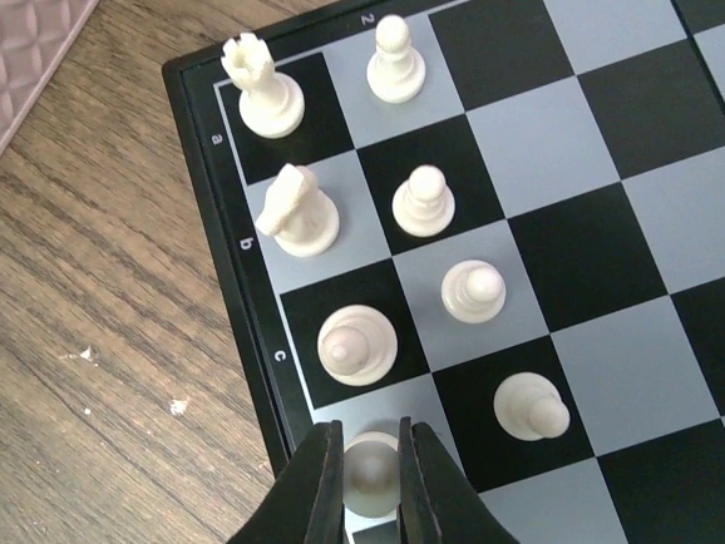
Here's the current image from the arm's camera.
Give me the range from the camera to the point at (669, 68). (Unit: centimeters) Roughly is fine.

~13 centimeters

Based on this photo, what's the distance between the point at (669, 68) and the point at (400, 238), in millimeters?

~86 millimeters

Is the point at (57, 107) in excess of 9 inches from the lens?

no

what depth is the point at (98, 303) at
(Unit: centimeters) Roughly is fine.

~15 centimeters

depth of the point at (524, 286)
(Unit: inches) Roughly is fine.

~5 inches

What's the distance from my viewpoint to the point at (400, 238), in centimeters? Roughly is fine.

~13 centimeters

